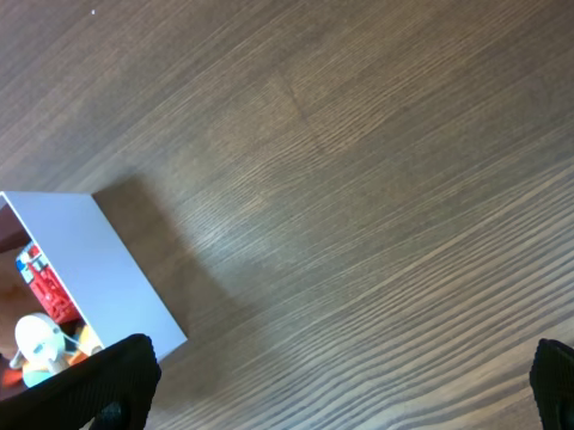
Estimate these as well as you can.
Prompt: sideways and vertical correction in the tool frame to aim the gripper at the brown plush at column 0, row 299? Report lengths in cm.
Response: left by 31.5 / down by 14.6

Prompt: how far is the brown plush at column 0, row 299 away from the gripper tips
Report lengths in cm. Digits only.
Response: 40.7

